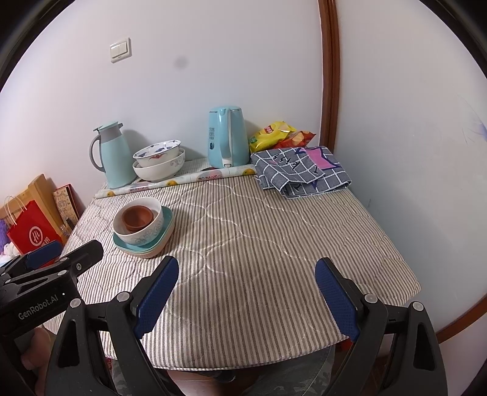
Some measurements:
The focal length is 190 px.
[request] How wide is the blue jug @ [227, 135], so I know how far to open the claw (centimeters)?
[reply] Approximately 12.4 cm.
[request] I'd like the distance from the camera to the blue jug @ [227, 135]. [centimeters]
[reply] It's roughly 50.1 cm from the lens.
[request] Can you tell how far the teal plate is from the camera (centimeters)?
[reply] 39.7 cm or so.
[request] Give me the direct distance from the white bowl @ [148, 234] to the blue jug @ [227, 135]. [centimeters]
[reply] About 33.9 cm, straight-line.
[request] What's the distance from my viewpoint to the brown bowl @ [137, 216] (centimeters)?
[reply] Close to 37.6 cm.
